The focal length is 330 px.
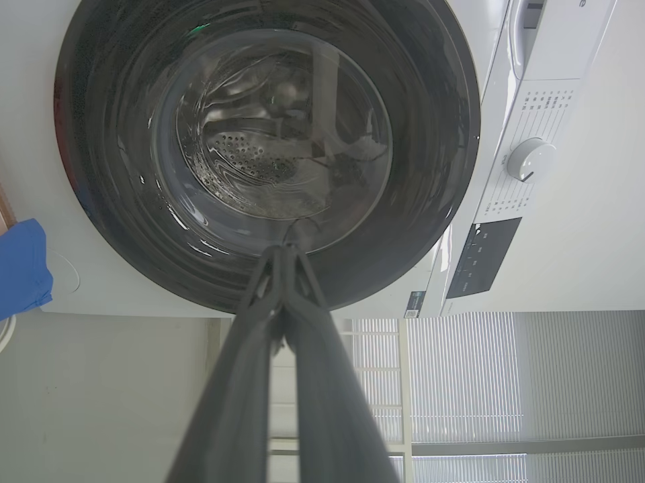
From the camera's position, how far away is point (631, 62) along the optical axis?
1.290 ft

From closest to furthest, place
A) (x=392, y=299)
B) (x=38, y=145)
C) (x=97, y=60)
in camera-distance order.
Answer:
(x=97, y=60), (x=38, y=145), (x=392, y=299)

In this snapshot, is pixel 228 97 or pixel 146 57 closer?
pixel 146 57

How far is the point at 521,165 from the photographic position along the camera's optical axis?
1.430 feet

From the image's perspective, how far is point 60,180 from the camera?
416mm

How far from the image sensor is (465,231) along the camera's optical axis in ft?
1.64

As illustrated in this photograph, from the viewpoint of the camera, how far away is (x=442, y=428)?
2.10 metres

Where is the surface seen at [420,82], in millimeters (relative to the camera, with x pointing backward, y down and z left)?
(-350, -169, -103)

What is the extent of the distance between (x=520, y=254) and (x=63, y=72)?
26.50 inches

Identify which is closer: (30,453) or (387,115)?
(387,115)

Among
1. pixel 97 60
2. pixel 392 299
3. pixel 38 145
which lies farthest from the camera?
pixel 392 299

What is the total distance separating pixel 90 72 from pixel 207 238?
0.25m

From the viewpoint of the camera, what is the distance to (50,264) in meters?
0.50

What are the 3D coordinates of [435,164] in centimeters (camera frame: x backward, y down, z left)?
(-39.1, -9.0, -13.1)

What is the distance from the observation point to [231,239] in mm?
498

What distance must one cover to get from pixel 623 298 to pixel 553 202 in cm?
34.8

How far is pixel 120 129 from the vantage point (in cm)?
35.3

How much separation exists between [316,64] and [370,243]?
239 millimetres

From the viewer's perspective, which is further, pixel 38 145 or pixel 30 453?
pixel 30 453

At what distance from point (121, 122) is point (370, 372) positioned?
2080 millimetres

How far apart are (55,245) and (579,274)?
35.10 inches

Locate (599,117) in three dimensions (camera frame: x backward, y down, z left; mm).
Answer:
(-434, -162, -359)

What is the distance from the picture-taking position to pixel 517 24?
0.35 m
